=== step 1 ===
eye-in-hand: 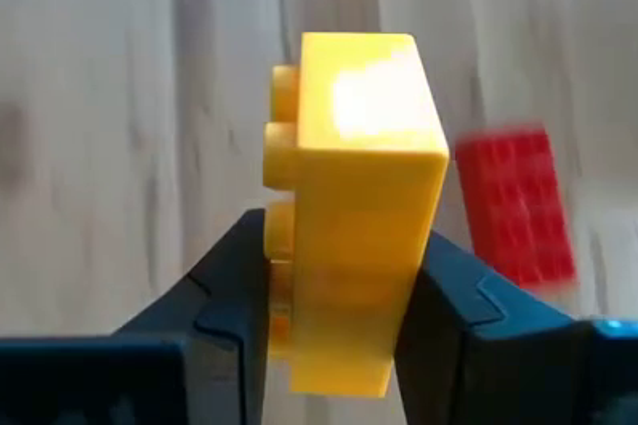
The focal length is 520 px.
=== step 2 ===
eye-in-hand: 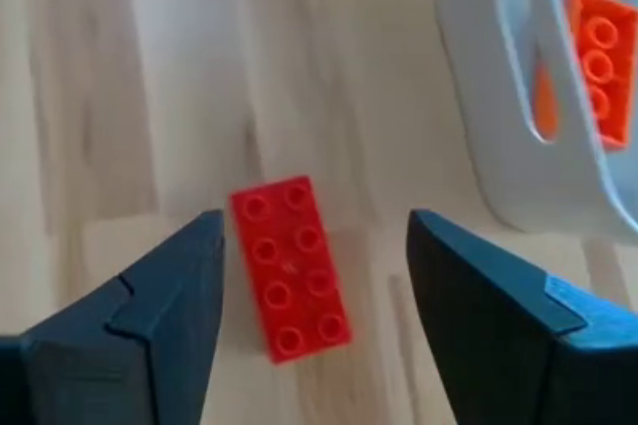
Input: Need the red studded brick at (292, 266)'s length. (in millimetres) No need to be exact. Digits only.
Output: 65
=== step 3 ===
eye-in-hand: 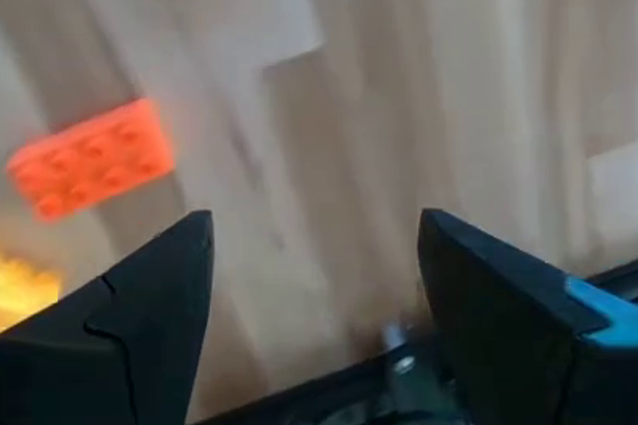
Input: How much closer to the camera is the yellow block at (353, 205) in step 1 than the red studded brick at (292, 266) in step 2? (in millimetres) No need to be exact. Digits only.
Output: 119
